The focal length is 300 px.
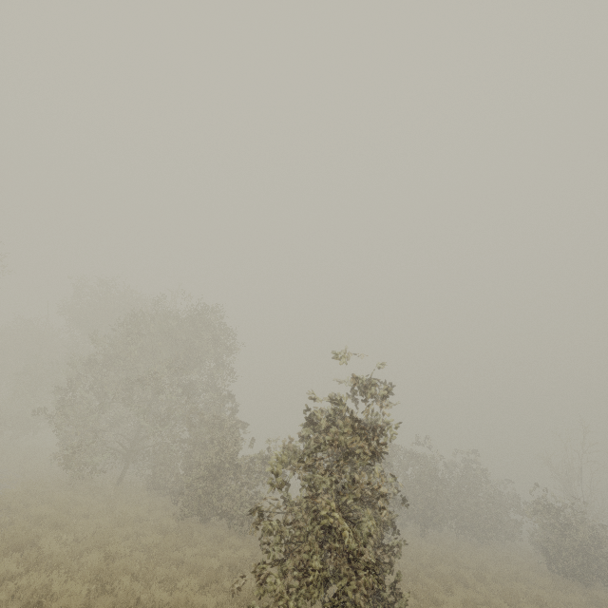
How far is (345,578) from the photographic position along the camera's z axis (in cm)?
555

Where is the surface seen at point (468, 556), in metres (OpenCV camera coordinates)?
(10.37, 15.87, 19.12)

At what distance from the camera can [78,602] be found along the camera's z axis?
19.3 ft

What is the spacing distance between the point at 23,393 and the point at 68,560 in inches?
869

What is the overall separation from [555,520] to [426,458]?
7.95m

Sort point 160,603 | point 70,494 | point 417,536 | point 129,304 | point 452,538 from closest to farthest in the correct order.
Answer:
point 160,603
point 70,494
point 417,536
point 452,538
point 129,304

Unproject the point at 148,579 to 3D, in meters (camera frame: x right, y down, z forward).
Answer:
(-4.23, 7.49, 8.28)

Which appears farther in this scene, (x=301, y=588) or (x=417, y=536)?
(x=417, y=536)

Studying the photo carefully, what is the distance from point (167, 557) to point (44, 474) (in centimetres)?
1422

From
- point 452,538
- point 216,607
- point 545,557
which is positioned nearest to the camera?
point 216,607

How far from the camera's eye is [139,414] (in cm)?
1775

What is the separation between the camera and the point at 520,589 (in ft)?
45.4

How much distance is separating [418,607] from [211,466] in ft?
30.8

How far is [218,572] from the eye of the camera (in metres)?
9.45

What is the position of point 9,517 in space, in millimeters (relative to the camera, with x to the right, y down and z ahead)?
(-10873, 7887, 11242)

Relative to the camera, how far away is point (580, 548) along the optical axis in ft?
57.6

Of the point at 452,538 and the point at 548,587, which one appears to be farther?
the point at 452,538

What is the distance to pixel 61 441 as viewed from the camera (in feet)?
61.6

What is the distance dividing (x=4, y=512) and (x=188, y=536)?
22.9ft

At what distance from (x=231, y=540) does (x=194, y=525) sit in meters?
2.09

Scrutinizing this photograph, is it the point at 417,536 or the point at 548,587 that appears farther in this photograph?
the point at 417,536

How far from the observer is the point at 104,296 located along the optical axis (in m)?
30.3

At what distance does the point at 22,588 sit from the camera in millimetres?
6289
